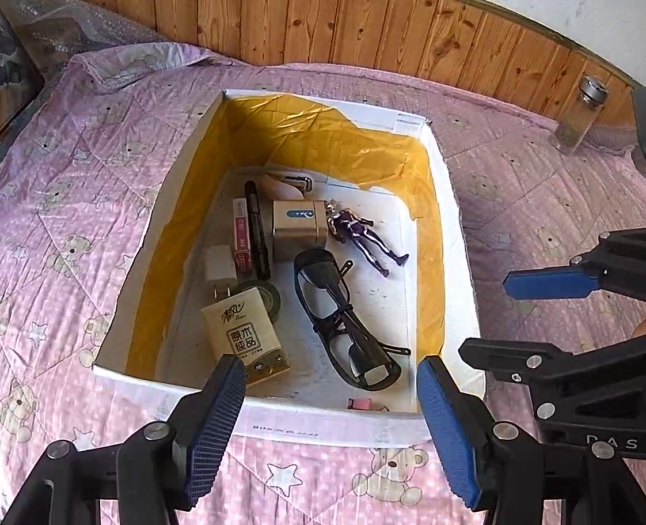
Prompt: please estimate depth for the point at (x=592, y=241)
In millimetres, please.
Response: approx. 458 mm

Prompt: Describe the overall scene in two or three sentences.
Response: An open white box, lined with yellowish-brown tape around its inner walls, sits on a pink quilted fabric printed with teddy bears and stars. Inside it are several small items, including a pair of black glasses, a purple toy figure, a black pen-like object and some small boxes. Black gripper jaws with blue pads reach in from the lower edge and the right side, and wood paneling runs along the back.

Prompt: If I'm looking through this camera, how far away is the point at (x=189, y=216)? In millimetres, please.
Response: approx. 310 mm

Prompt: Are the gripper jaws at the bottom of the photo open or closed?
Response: They are open.

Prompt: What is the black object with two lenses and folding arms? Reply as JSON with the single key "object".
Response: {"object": "glasses"}

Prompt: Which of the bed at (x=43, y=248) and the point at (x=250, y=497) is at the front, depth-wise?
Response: the point at (x=250, y=497)

